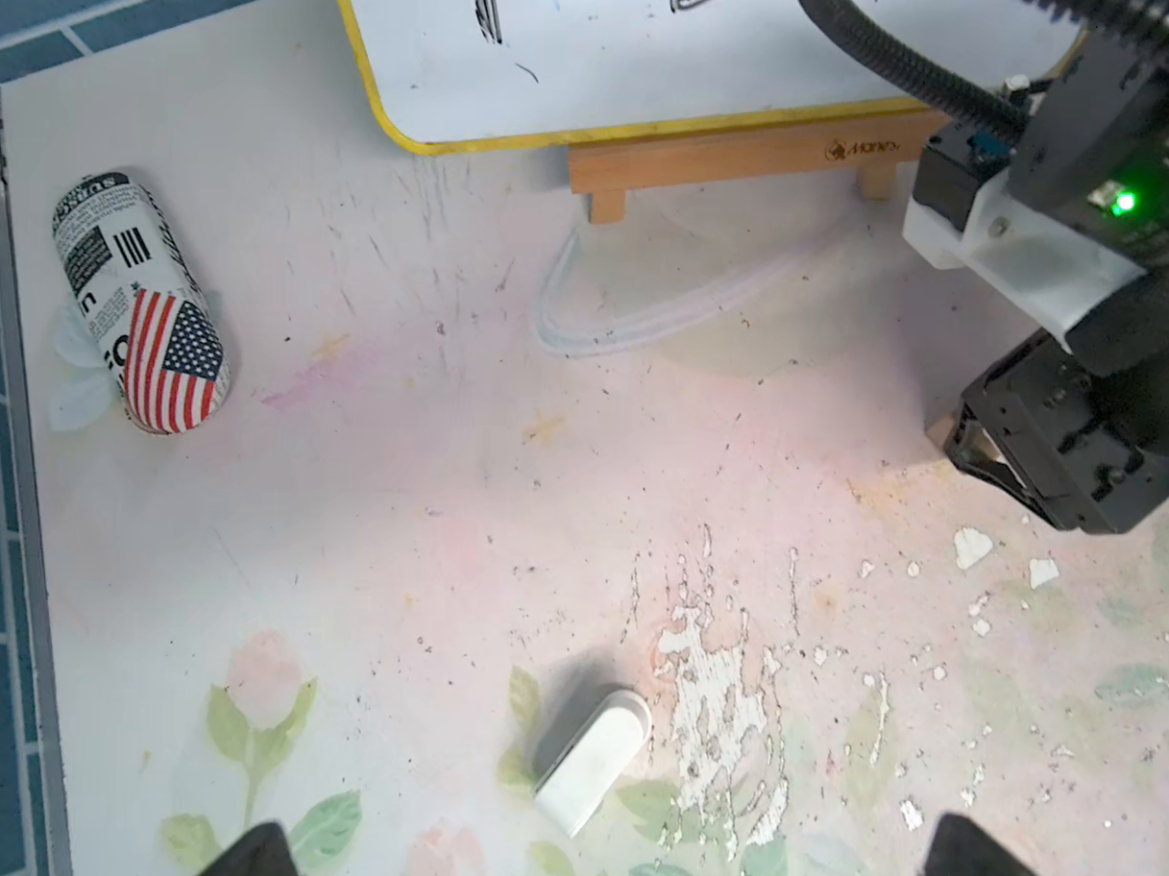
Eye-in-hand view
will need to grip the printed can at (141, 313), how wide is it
~2.5 inches

